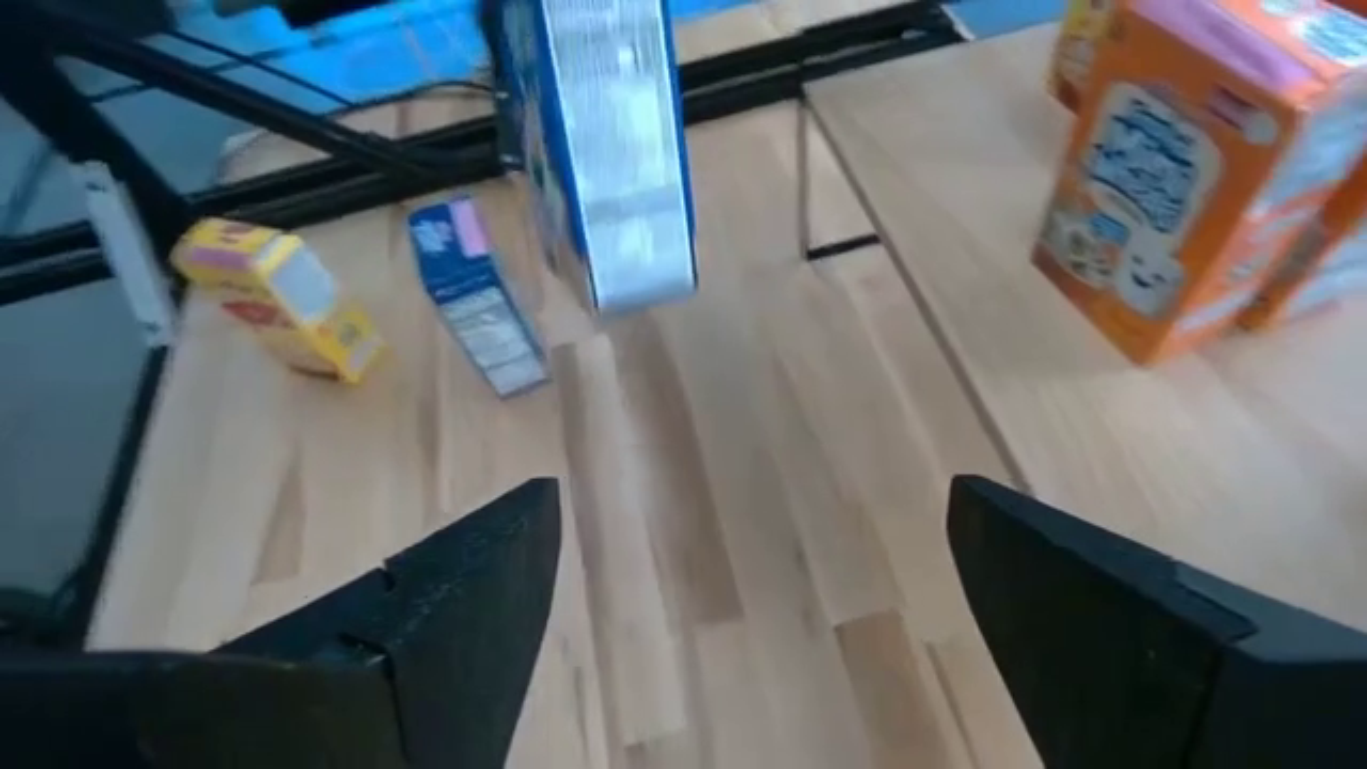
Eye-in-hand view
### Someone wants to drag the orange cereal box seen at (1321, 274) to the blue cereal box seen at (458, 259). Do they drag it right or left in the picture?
left

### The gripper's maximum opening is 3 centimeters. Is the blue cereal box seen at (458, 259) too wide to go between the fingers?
Yes.

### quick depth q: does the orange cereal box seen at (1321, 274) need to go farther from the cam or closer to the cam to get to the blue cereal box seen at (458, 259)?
farther

